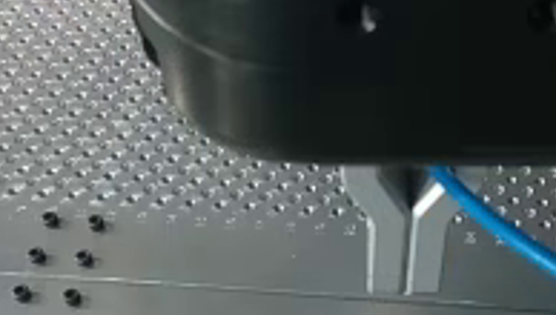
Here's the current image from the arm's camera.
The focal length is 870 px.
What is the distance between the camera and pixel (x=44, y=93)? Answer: ~0.680 m.
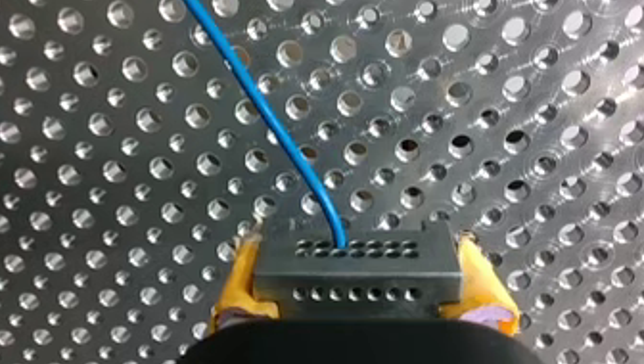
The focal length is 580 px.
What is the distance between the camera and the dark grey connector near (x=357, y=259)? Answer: ~0.127 m.
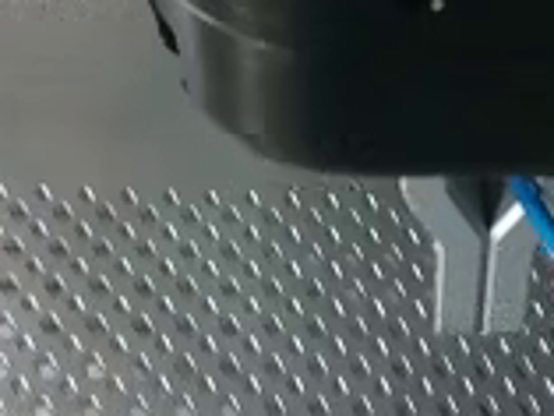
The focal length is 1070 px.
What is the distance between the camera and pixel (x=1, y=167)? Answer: ~0.545 m.
